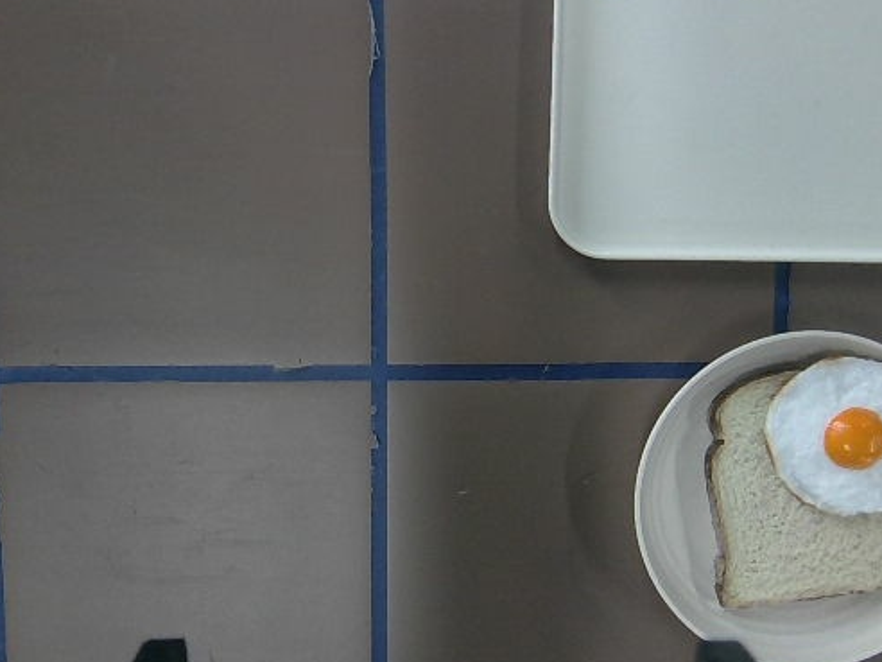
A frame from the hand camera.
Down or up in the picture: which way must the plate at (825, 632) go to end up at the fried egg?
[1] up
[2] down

[1]

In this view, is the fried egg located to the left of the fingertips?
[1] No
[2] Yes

[1]

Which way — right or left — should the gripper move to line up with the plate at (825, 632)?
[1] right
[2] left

[1]

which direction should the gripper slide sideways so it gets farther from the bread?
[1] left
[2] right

[1]

